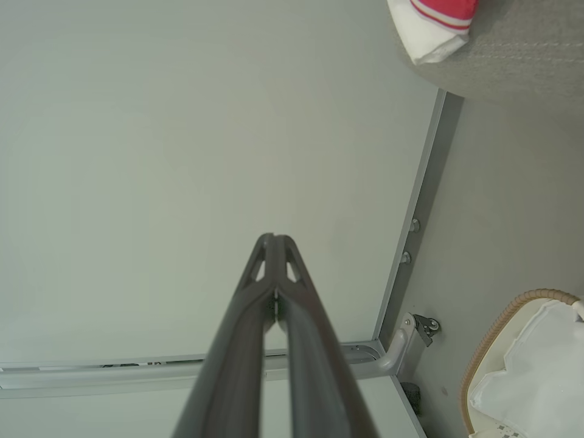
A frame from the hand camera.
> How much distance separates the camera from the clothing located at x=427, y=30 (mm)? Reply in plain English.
The clothing located at x=427, y=30 sits about 210 mm away.
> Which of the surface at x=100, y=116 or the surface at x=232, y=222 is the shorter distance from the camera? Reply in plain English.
Looks like the surface at x=100, y=116.
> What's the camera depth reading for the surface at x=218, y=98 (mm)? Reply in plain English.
It's about 564 mm away.
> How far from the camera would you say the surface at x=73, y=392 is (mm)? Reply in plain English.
713 mm from the camera.
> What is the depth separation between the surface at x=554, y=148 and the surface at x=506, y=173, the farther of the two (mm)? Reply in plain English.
About 86 mm.
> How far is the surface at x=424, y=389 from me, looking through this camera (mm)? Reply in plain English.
Its depth is about 824 mm.
